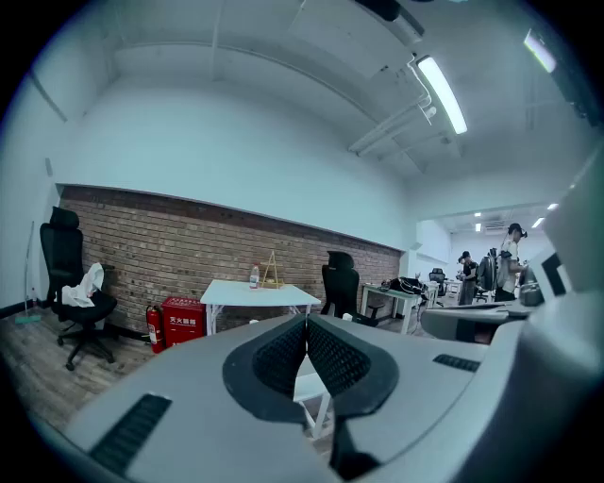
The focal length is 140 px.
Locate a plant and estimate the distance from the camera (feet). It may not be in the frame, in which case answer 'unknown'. unknown
